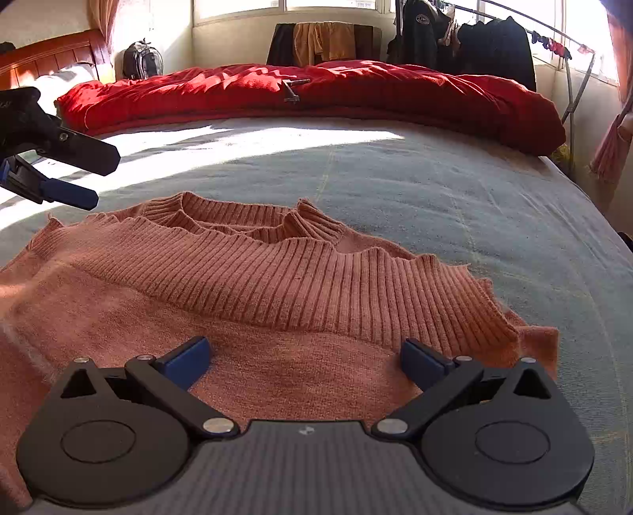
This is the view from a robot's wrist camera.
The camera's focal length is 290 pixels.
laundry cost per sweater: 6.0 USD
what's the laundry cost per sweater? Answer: The laundry cost per sweater is 6.0 USD.
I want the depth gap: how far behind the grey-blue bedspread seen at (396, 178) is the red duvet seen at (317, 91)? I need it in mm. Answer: 271mm.
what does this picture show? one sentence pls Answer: A gripper is poised over a salmon-pink knit sweater on a bed with a grey-blue cover, with a red duvet bunched up behind it and clothes hanging near bright windows.
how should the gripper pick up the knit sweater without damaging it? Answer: Pinch a fold of the ribbed neckline gently and lift slowly so the knit doesn't snag or stretch.
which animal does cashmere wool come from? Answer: Cashmere comes from cashmere goats.
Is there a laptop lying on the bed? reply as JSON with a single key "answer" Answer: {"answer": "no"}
